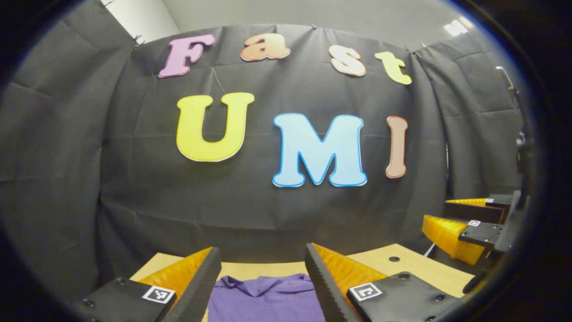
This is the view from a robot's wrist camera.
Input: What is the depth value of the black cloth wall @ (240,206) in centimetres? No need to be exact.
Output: Roughly 67 cm.
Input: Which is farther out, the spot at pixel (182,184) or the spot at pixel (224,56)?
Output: The spot at pixel (224,56) is further.
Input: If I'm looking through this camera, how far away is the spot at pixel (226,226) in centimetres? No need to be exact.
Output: I'd say 66 cm.
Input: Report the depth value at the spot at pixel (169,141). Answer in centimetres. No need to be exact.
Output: Somewhere near 69 cm.
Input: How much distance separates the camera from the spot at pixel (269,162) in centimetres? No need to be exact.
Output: The spot at pixel (269,162) sits about 70 cm away.
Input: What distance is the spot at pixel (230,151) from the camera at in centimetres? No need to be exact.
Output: It's roughly 70 cm from the lens.
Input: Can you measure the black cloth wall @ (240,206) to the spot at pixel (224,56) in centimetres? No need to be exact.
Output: Somewhere around 86 cm.
